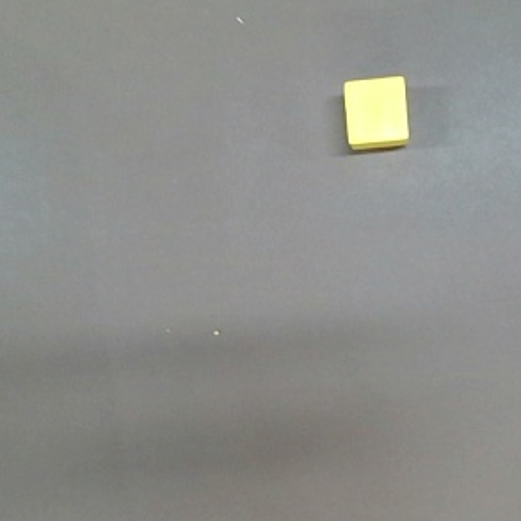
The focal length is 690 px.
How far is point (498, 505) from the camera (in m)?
0.649
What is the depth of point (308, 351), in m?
0.635
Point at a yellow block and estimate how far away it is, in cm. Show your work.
Location: (374, 112)
Edges: (373, 77), (379, 149)
Apparent span = √((379 − 373)² + (149 − 77)²) = 72 px
Physical span ≈ 5.7 cm
Distance from the camera = focal length × physical span ÷ apparent span = 690 × 5.7 ÷ 72 = 54.6 cm
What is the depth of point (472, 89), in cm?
59.0
